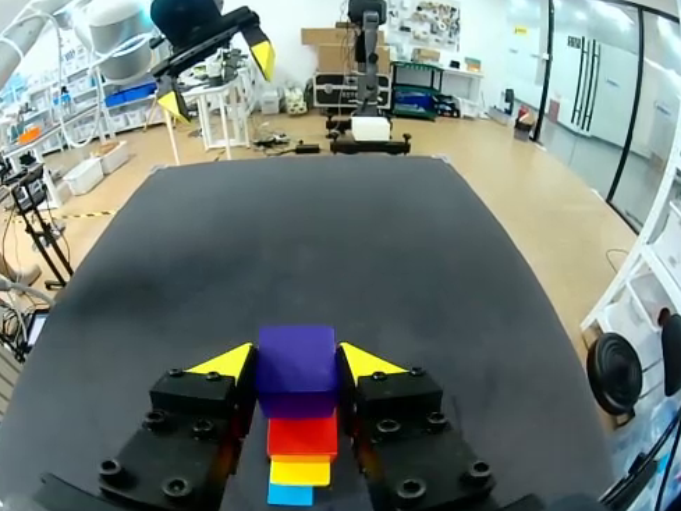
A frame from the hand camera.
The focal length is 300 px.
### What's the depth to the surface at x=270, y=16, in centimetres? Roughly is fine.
Roughly 283 centimetres.

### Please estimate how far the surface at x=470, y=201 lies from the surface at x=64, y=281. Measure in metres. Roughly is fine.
Roughly 1.98 metres.

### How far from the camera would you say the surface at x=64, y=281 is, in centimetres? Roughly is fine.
Roughly 116 centimetres.

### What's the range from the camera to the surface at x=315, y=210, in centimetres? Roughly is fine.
Roughly 44 centimetres.

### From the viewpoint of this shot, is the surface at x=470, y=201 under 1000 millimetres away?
Yes.

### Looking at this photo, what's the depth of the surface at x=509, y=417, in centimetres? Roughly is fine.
Roughly 21 centimetres.

